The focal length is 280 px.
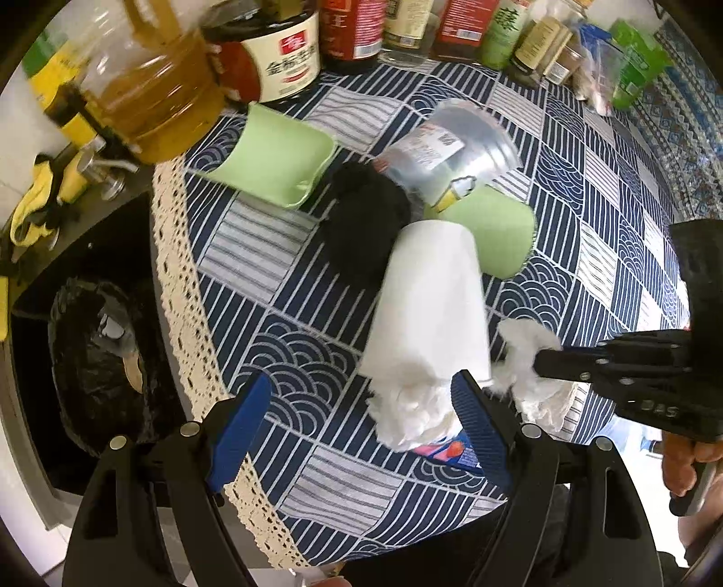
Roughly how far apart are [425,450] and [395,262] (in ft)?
0.41

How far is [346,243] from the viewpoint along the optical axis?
0.16m

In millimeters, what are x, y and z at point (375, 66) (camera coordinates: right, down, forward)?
(14, -260, 227)

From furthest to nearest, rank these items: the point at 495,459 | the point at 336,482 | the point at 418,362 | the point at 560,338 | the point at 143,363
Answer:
the point at 143,363
the point at 560,338
the point at 336,482
the point at 418,362
the point at 495,459

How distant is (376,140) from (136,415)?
416 mm

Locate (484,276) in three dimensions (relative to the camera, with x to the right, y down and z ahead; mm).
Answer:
(97, -20, 208)

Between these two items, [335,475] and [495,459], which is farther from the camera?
[335,475]

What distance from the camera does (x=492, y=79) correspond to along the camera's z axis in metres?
0.24

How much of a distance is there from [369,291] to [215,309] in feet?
0.38

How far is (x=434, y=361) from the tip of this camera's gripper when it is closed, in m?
0.04

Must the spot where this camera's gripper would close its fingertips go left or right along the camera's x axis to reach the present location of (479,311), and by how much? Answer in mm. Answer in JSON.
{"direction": "right", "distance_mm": 65}

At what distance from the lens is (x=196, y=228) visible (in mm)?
193

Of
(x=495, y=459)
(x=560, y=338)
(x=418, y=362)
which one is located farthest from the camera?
(x=560, y=338)

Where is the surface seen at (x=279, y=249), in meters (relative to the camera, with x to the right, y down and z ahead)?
(-0.062, -0.039, 0.198)

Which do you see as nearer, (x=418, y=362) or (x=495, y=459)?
(x=495, y=459)

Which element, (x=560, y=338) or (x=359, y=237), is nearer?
(x=359, y=237)

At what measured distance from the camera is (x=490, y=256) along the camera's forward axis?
0.19 m

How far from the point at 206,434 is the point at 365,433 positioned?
139 millimetres

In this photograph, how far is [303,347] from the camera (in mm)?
191

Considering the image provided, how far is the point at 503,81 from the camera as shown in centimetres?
24.7

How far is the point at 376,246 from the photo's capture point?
0.508ft

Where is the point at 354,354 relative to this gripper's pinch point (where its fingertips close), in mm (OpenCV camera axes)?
(-6, 2, 63)

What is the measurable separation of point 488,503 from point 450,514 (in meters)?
0.04

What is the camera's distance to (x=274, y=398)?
18.5 cm

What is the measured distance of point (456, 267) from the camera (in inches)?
5.71

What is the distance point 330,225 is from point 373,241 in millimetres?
30

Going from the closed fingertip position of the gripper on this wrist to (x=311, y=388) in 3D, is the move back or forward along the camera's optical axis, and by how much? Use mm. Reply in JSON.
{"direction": "forward", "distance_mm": 58}
